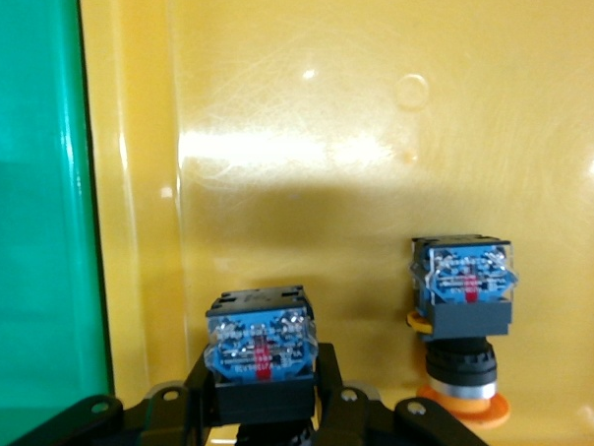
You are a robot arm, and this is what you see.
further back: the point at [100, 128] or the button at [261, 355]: the point at [100, 128]
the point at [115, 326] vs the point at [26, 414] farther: the point at [26, 414]
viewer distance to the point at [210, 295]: 18.1 cm
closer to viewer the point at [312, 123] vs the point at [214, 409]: the point at [214, 409]
